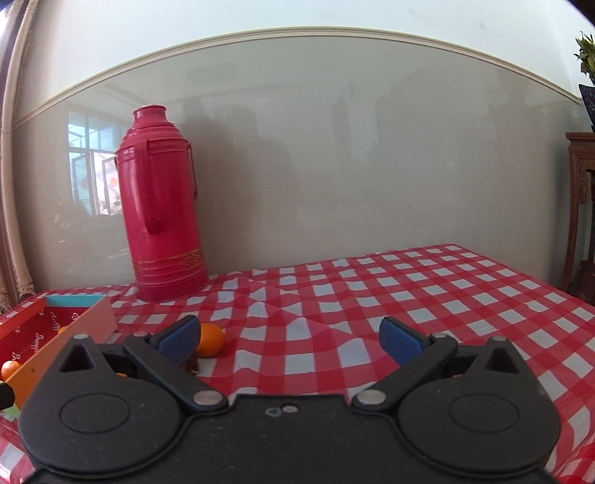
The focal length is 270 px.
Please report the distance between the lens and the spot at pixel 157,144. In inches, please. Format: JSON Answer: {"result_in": 16}
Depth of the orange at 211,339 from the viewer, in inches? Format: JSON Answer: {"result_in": 11}
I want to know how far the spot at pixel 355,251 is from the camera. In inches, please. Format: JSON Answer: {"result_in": 25}
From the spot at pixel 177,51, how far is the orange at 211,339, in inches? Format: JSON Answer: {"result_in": 25}
